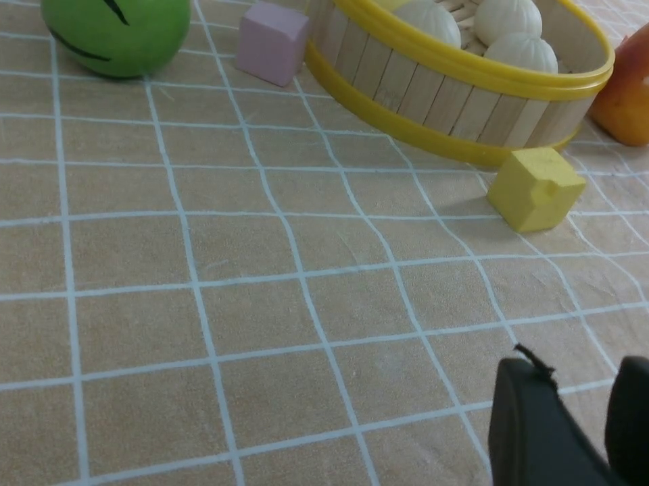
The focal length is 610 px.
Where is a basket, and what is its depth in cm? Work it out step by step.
Position in the image: (472, 109)
Edge pixels: (319, 83), (605, 83)
Span in the image = 605 − 319 = 286 px
Physical span ≈ 18.2 cm
Depth = focal length × physical span ÷ span in the image = 610 × 18.2 ÷ 286 = 38.8 cm
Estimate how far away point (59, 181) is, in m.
0.28
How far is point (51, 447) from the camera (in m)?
0.20
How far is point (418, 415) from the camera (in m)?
0.25
